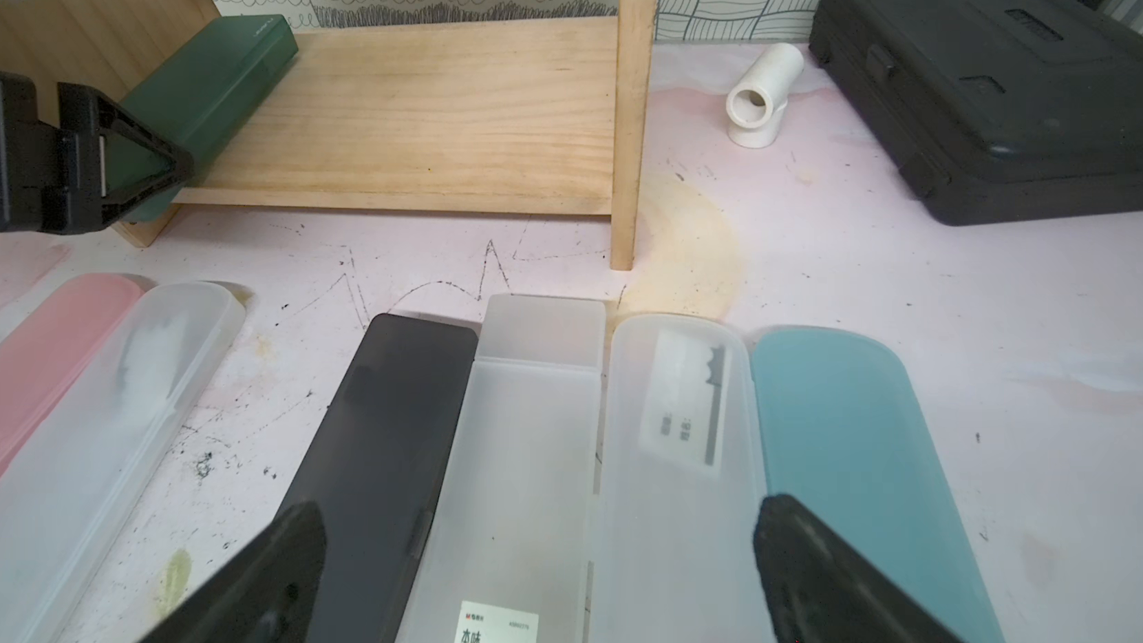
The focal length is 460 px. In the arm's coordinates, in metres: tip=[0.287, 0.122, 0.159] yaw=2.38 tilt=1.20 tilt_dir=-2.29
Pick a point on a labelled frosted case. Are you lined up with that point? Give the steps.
Labelled frosted case: at (493, 613)
Where the gripper would land, going straight down: (566, 614)
Offset right in the image ~ -0.029 m
Offset up in the image ~ 0.000 m
Image right, in the arm's axes = (cos(yaw), sin(yaw)) = (cos(2.38), sin(2.38)) = (-0.724, 0.690)
Image up, in the arm's axes = (-sin(yaw), cos(yaw)) = (-0.690, -0.724)
Move = offset right * image right + offset up * image up = -0.029 * (-0.724, 0.690) + 0.000 * (-0.690, -0.724) = (0.021, -0.020) m
Target = tip + move = (0.287, 0.122) + (0.021, -0.020) = (0.308, 0.102) m
Distance to move = sqrt(0.021**2 + (-0.020)**2) = 0.029 m
Lined up (within 0.02 m)? 0.029 >= 0.02, so no
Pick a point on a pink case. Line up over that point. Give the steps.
Pink case: at (43, 341)
Where the gripper would land, going straight down: (566, 614)
Offset right in the image ~ -0.343 m
Offset up in the image ~ 0.140 m
Image right, in the arm's axes = (cos(yaw), sin(yaw)) = (cos(2.38), sin(2.38)) = (-0.724, 0.690)
Image up, in the arm's axes = (-sin(yaw), cos(yaw)) = (-0.690, -0.724)
Move = offset right * image right + offset up * image up = -0.343 * (-0.724, 0.690) + 0.140 * (-0.690, -0.724) = (0.152, -0.338) m
Target = tip + move = (0.287, 0.122) + (0.152, -0.338) = (0.439, -0.216) m
Distance to move = sqrt(0.152**2 + (-0.338)**2) = 0.371 m
Lined up before moving (within 0.02 m)? 0.371 >= 0.02, so no
